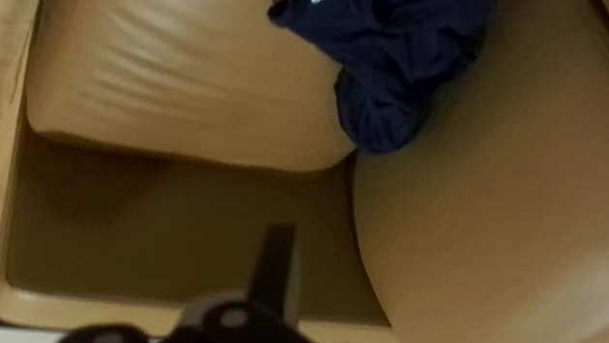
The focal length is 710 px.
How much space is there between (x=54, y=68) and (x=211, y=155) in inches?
10.30

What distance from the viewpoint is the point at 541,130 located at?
875 mm

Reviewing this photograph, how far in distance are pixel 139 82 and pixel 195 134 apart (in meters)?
0.132

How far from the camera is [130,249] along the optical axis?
103.6cm

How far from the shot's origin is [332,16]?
0.853 meters

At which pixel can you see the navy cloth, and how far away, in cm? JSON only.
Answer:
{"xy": [406, 42], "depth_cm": 88.2}

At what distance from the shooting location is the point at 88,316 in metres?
1.009

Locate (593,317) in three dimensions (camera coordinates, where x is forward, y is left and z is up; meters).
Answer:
(0.811, -0.340, -0.171)

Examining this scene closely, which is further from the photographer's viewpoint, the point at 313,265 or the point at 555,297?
the point at 313,265

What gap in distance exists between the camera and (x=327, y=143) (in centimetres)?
113.2

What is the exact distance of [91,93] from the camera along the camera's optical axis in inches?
38.66

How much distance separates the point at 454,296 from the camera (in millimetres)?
1005

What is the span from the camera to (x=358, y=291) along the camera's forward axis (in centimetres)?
116.8

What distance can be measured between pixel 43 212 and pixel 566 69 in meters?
0.723

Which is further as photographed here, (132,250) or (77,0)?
(132,250)

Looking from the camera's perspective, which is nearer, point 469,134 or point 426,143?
point 469,134

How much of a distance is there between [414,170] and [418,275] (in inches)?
6.28

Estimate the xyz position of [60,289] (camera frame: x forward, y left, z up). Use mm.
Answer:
(970, 320, -156)
